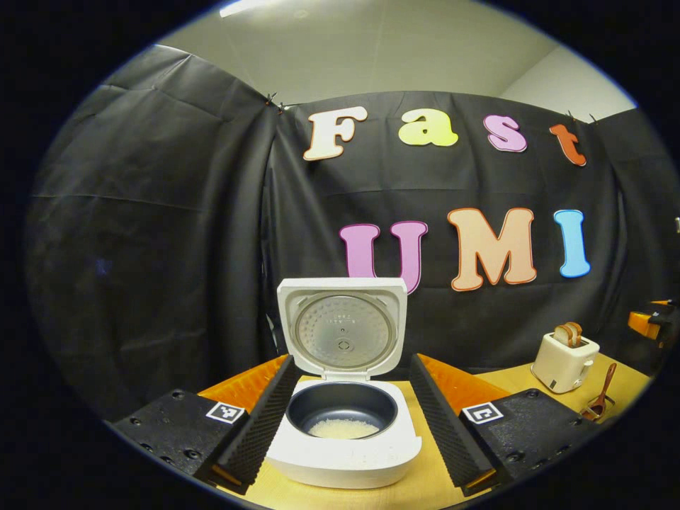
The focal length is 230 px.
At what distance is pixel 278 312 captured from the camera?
0.80 meters

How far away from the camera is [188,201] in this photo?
0.51 meters

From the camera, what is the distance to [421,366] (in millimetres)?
124

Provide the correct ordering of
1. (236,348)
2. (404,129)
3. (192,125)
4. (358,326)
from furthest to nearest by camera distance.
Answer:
(404,129) > (236,348) > (192,125) > (358,326)

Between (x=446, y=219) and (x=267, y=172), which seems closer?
(x=446, y=219)

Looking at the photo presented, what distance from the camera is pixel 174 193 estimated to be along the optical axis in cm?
45.7

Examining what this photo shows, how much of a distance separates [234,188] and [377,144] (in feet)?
1.84

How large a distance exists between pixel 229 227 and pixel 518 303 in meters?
1.04

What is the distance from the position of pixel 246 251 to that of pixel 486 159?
3.089 feet

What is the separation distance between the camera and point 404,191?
73.3cm

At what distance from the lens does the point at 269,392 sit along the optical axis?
9.6 centimetres

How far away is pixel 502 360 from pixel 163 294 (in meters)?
1.11

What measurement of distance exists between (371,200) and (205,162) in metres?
0.58

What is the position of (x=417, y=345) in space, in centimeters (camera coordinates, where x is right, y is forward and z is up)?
(27.0, 70.9, -36.4)

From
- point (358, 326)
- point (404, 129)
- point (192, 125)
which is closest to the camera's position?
point (358, 326)

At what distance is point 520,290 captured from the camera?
0.60 m

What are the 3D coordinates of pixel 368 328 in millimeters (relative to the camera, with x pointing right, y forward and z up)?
(50, 380, -148)

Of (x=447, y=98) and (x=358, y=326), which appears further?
(x=447, y=98)

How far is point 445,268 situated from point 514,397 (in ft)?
2.24

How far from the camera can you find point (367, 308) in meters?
0.37

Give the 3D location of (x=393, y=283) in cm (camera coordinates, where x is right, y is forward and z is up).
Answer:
(8.7, 35.9, -5.3)

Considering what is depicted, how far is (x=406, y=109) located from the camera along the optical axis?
736 mm

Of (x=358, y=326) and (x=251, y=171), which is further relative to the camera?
(x=251, y=171)
